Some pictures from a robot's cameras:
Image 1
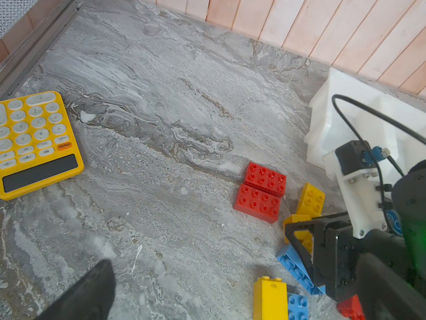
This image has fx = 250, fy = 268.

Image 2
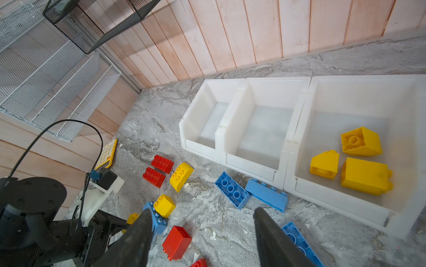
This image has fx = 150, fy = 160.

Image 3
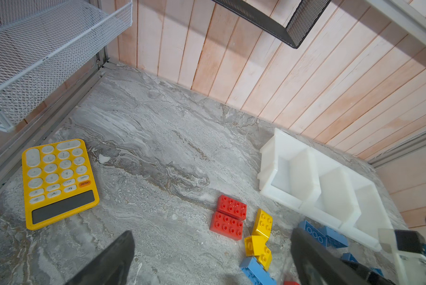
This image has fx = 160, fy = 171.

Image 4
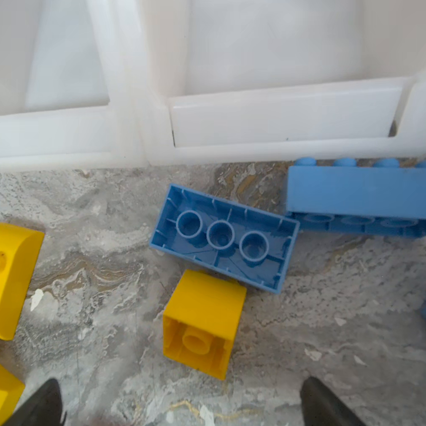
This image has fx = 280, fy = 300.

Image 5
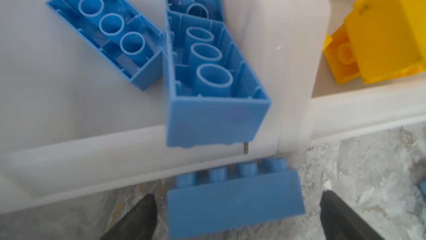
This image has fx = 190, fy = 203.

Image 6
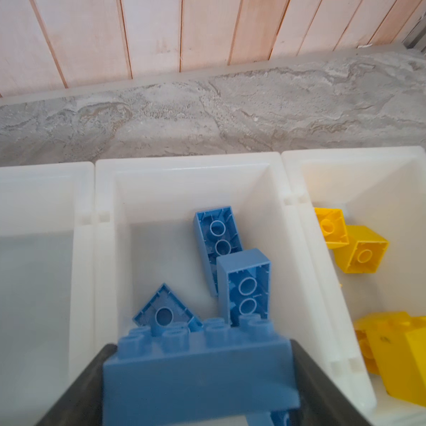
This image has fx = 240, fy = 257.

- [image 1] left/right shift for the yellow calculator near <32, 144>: Left: 10.1 inches
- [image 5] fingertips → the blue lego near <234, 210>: 0.3 inches
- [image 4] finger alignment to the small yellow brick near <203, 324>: Right: 0.4 inches / up: 0.0 inches
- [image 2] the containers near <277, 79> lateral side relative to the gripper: Right
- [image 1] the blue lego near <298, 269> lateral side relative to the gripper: Right
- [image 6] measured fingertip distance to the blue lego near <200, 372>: 0.7 inches
